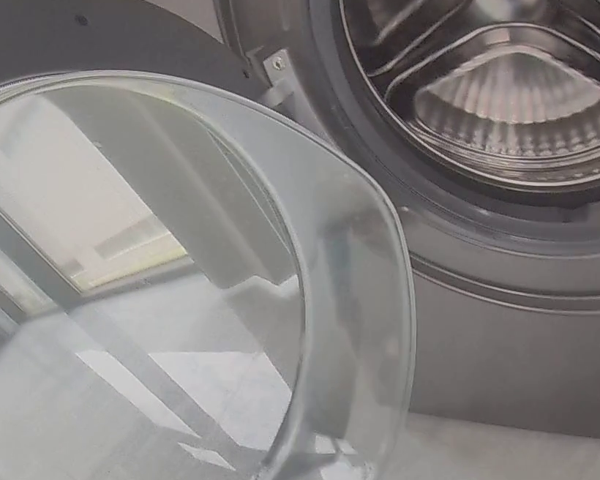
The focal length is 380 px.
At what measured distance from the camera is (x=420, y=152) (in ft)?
1.267

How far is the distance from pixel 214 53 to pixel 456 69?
0.397 m

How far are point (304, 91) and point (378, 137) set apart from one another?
72 millimetres

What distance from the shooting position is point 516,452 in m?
0.454

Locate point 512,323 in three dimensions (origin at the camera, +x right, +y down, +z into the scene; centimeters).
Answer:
(22.4, 7.3, 38.6)

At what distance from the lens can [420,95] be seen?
588 millimetres

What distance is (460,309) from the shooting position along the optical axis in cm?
40.7

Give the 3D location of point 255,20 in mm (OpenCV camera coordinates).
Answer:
(-26, -182, 309)

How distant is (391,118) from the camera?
15.15 inches

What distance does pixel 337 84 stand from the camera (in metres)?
0.323

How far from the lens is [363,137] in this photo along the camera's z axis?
0.346 m

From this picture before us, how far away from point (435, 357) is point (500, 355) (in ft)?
0.269

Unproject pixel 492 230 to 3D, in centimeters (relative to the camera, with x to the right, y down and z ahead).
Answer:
(17.2, -1.5, 35.0)

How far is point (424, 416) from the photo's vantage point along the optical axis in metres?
0.559

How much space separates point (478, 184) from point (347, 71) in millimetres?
165

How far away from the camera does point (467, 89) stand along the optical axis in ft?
1.799

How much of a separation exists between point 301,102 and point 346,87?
0.140 feet

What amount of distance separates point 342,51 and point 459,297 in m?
0.253
